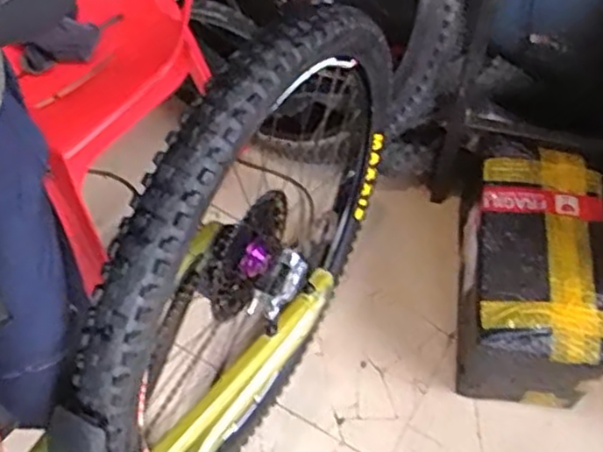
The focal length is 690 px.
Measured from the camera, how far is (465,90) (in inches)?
44.28

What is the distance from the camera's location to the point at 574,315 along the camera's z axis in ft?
3.272

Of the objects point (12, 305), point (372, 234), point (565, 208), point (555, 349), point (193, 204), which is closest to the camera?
point (12, 305)

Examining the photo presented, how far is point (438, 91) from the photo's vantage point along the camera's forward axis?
3.859 ft

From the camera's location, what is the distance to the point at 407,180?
4.414 ft

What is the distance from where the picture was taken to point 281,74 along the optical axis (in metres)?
0.669

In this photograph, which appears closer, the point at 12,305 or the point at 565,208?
the point at 12,305

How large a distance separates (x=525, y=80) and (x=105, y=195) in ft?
2.829

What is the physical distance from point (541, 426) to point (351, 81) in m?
0.650

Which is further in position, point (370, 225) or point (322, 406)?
point (370, 225)

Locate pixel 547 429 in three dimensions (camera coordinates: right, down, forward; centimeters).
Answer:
(40.6, 33.6, 114.0)

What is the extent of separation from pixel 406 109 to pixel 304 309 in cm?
46.9

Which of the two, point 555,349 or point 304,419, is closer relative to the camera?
point 555,349

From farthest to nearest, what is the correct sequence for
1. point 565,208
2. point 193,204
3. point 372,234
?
point 372,234 > point 565,208 > point 193,204

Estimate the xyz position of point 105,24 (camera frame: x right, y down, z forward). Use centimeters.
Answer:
(-31.4, -32.5, 112.1)

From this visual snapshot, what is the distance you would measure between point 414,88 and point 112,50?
49.0 cm

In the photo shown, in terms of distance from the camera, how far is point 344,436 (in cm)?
114.3

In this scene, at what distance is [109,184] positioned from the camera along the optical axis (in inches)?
56.17

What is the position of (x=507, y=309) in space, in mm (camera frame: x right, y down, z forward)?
(303, 123, 1015)

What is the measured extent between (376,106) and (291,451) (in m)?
0.563

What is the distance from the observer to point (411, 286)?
1312mm

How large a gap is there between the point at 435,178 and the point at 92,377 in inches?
35.33

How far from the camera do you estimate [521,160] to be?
1.136 metres
